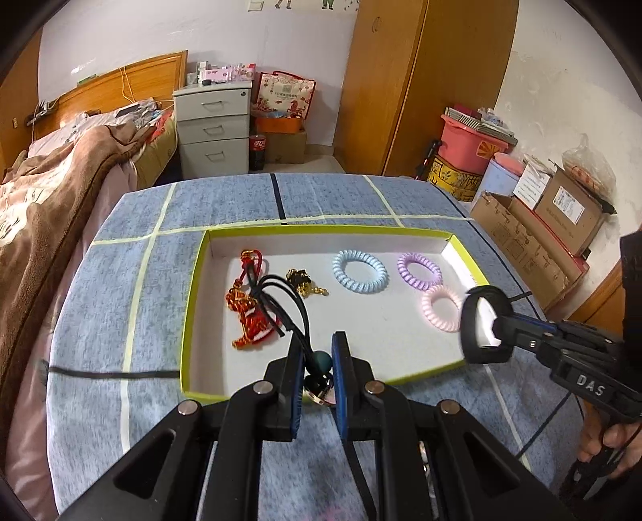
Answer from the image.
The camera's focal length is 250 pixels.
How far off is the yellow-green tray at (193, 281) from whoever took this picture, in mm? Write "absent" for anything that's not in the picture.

about 170 mm

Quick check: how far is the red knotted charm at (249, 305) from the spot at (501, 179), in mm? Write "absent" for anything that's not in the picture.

about 1051 mm

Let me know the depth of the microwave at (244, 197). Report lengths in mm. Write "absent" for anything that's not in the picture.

absent

